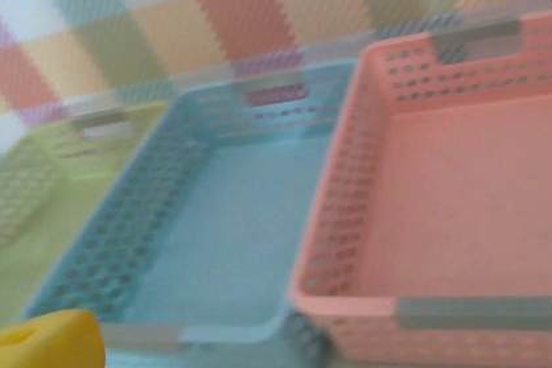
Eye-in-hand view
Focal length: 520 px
Query: Relative to the gripper's fingertips, which is closer, the perforated pink plastic basket seen at (499, 195) or the dimpled grey grip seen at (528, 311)?
Result: The dimpled grey grip.
Query: Given the fingertips' 8 inches straight-line range, does the blue basket seen at (182, 259) lie in range? Reply YES or NO.
Result: NO.
